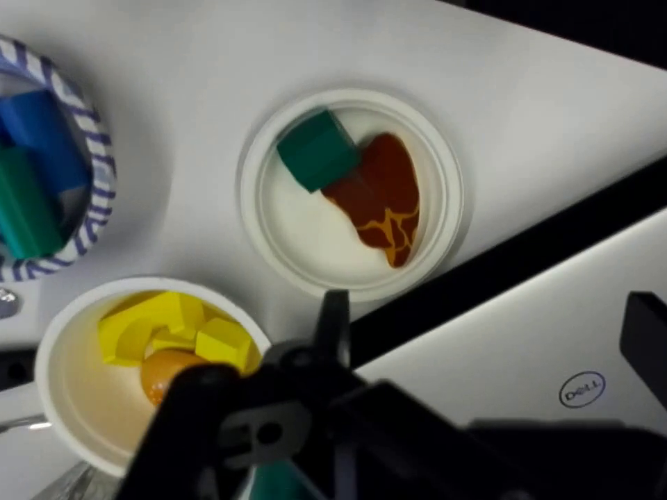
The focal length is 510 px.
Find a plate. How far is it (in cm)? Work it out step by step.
Pixel: (294, 237)
Edges: (273, 116), (430, 273)
Span in the image = √((430 - 273)² + (273 - 116)²) = 222 px
Physical span ≈ 15.4 cm
Depth = focal length × physical span / span in the image = 510 × 15.4 / 222 = 35.4 cm
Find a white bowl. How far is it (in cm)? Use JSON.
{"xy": [55, 376], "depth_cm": 32.4}
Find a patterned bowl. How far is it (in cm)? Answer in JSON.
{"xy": [103, 181], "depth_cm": 30.7}
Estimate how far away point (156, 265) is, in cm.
36.3
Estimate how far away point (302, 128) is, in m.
0.317
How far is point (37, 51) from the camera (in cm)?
31.3
